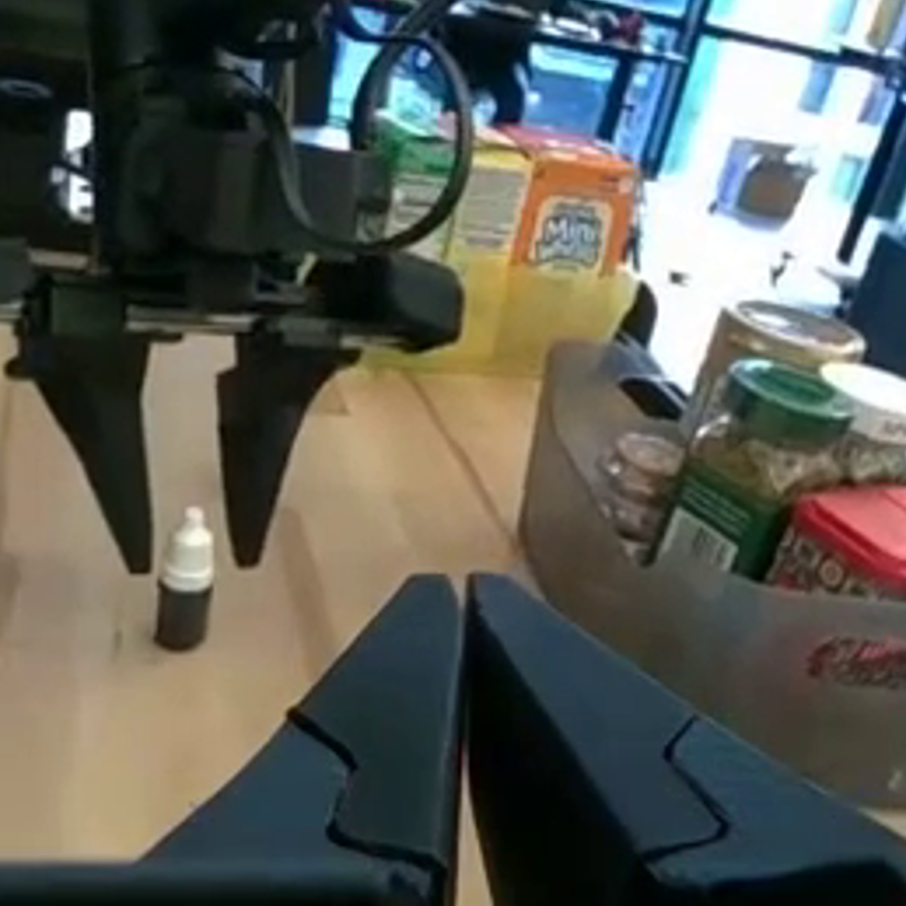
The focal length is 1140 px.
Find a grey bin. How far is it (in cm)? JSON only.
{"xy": [725, 638], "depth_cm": 33.3}
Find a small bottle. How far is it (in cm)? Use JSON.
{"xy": [183, 585], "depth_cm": 36.6}
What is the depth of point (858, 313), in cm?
365.4
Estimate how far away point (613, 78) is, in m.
4.384
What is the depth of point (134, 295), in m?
0.346
